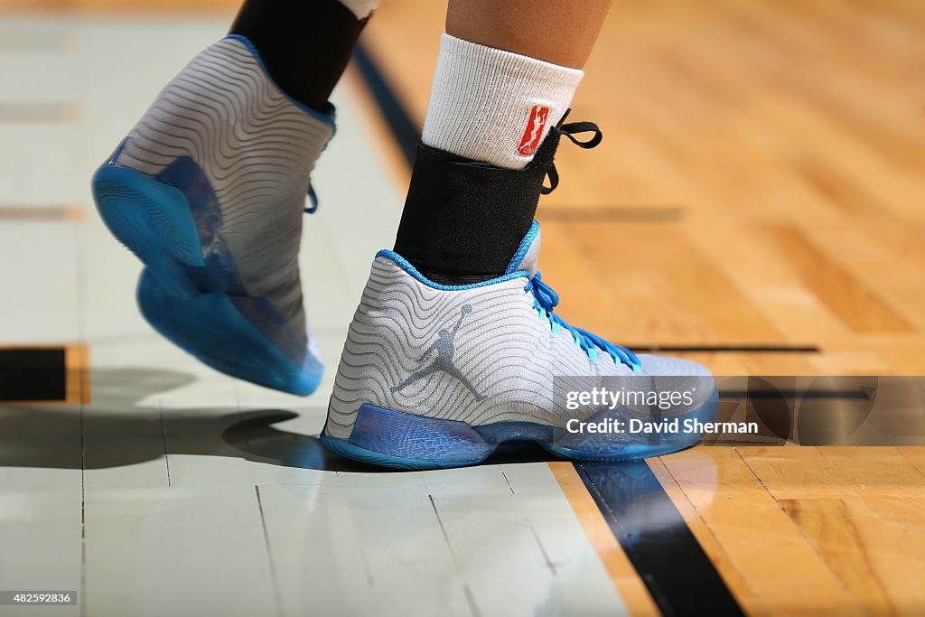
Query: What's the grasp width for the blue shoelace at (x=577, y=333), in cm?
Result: ~0.6 centimeters
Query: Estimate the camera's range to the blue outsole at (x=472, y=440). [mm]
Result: ~1471 millimeters
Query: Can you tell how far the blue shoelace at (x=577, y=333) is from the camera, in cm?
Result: ~151.5 centimeters
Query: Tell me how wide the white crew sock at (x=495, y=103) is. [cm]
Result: ~10.5 centimeters
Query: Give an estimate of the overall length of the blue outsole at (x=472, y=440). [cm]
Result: ~28.7 centimeters
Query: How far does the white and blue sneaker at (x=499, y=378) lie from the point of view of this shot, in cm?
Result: ~145.4 centimeters
